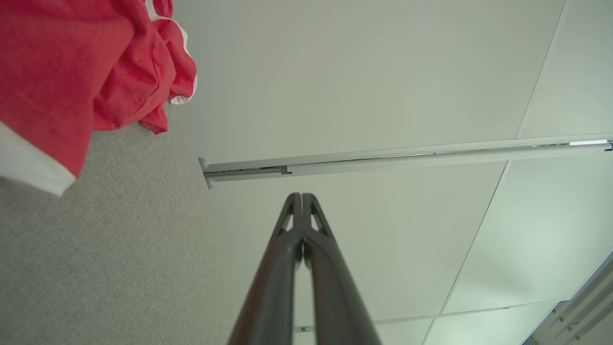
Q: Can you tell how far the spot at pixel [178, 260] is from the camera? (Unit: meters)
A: 0.276
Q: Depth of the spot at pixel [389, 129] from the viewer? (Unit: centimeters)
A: 73.4
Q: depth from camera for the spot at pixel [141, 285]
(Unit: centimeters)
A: 20.9
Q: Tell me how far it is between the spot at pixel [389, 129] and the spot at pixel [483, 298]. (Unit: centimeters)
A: 118.6
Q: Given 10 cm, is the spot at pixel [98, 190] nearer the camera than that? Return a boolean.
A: False
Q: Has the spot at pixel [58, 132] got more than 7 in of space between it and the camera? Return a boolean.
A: False
